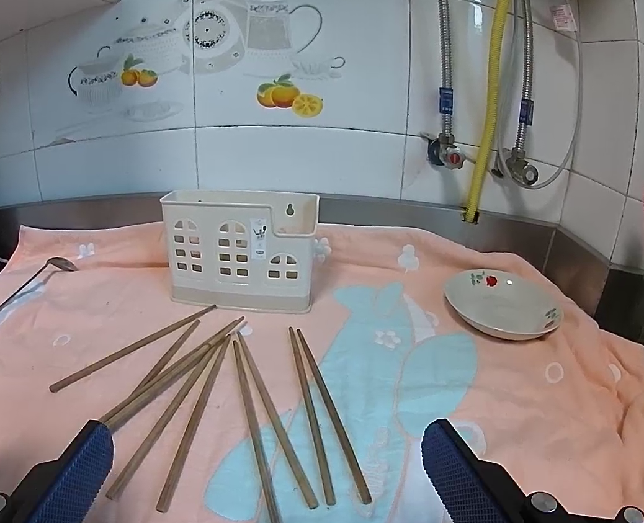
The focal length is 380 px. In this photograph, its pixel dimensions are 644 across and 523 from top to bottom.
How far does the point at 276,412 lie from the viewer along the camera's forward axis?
324mm

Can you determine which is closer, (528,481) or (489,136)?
(528,481)

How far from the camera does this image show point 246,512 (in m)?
0.227

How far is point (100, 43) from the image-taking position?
1.583 ft

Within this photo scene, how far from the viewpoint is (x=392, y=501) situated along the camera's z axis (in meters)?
0.247

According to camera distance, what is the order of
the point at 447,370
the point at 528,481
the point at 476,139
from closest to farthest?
1. the point at 528,481
2. the point at 447,370
3. the point at 476,139

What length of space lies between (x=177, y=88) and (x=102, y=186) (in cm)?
22.1

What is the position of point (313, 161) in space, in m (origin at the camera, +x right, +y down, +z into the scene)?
(-0.010, -0.158, 0.590)

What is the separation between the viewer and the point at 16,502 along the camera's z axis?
0.048 metres

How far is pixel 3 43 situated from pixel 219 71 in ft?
1.498

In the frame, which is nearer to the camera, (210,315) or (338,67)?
(210,315)

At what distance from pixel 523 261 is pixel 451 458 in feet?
1.917

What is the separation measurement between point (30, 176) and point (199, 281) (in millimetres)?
451

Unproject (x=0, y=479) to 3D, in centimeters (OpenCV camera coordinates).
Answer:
(-26.8, 17.7, 19.5)

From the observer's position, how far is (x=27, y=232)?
1.858 ft

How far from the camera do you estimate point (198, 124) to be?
557 millimetres

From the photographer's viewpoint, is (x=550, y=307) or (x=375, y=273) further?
(x=375, y=273)

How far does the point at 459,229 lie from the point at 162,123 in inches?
20.04

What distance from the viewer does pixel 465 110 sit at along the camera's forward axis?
0.552 metres

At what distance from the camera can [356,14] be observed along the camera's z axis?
0.495 metres

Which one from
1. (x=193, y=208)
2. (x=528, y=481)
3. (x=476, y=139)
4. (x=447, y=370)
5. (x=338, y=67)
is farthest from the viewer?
(x=476, y=139)

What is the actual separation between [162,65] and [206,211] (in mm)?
290

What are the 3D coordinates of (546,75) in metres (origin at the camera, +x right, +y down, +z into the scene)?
(0.392, -0.327, 0.514)
